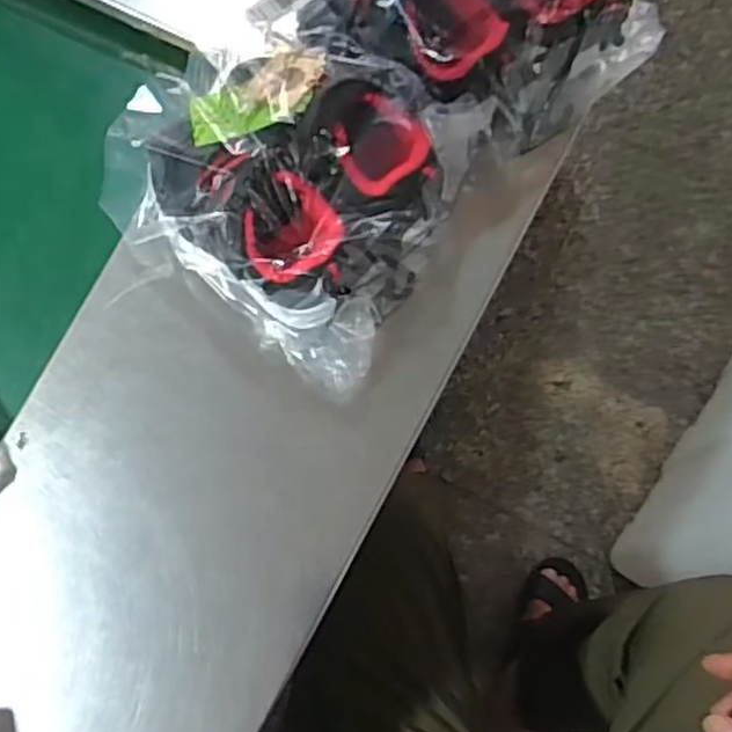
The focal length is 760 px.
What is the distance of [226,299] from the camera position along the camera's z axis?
1.693 ft

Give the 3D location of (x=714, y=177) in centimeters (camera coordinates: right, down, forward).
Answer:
(53.7, -28.3, 136.5)

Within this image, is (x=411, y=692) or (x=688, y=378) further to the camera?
(x=688, y=378)

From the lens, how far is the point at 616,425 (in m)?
1.295

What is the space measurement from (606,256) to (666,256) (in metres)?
0.088

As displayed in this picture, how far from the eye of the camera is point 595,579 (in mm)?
1217

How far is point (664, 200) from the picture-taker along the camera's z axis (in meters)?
1.370

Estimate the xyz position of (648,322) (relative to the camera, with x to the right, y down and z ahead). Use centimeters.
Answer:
(44.0, -5.6, 132.6)

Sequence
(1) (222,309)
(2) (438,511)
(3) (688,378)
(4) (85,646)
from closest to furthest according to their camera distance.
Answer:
(4) (85,646) < (1) (222,309) < (2) (438,511) < (3) (688,378)

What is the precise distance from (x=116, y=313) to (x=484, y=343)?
2.956 feet

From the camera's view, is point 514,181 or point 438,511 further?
point 438,511

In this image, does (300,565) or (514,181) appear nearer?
(300,565)

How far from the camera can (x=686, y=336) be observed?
1.316 meters

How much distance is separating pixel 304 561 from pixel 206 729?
12.1cm

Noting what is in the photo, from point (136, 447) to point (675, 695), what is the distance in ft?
1.597

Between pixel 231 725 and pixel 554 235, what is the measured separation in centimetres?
111.9

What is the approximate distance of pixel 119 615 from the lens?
1.484ft

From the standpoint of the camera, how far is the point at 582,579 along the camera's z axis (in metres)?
1.202

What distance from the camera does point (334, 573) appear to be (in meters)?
0.464

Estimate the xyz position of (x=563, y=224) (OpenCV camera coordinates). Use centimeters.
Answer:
(32.0, -22.5, 139.6)

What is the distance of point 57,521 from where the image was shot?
46.6cm

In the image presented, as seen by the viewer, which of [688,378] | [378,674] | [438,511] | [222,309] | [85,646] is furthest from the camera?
[688,378]

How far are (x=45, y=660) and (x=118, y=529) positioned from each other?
9.6 centimetres
